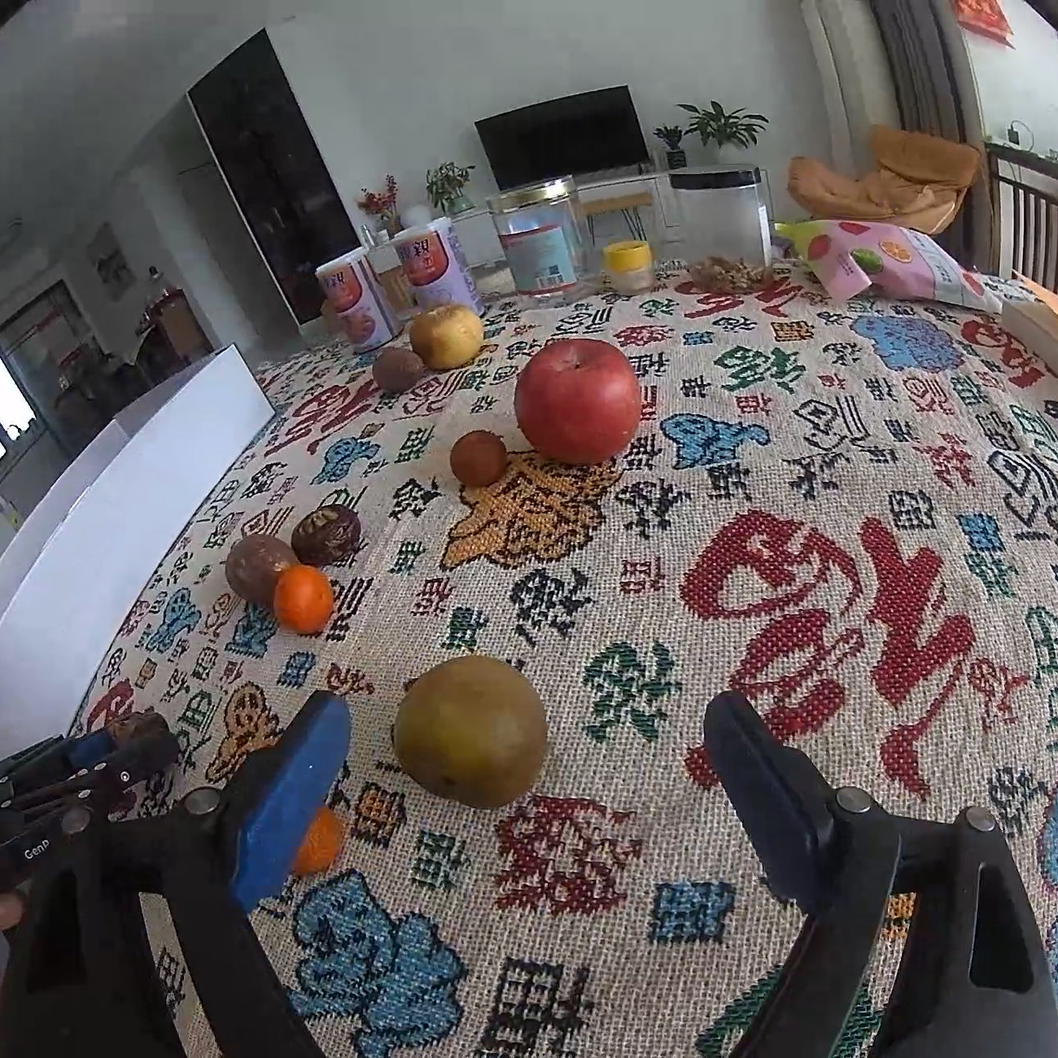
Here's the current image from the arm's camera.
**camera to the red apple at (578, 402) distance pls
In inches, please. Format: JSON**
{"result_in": 9}

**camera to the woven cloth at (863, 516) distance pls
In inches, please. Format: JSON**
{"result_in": 7}

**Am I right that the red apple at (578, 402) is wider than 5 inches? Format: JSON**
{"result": false}

